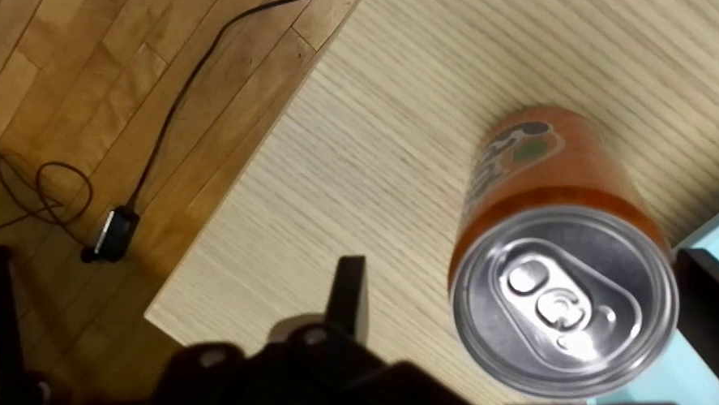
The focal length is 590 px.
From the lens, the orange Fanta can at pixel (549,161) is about 16 cm away.
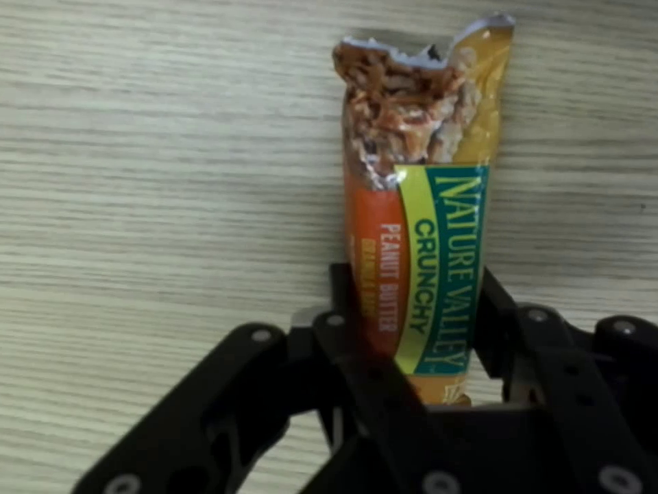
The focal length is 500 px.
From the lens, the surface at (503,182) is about 17 cm away.
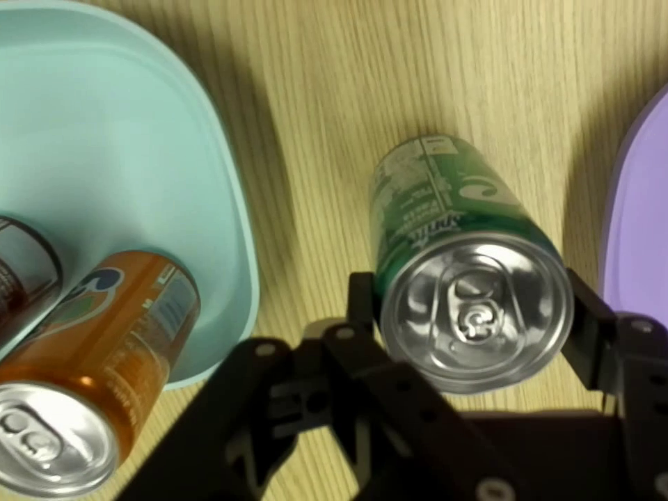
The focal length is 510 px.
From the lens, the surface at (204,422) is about 10 cm away.
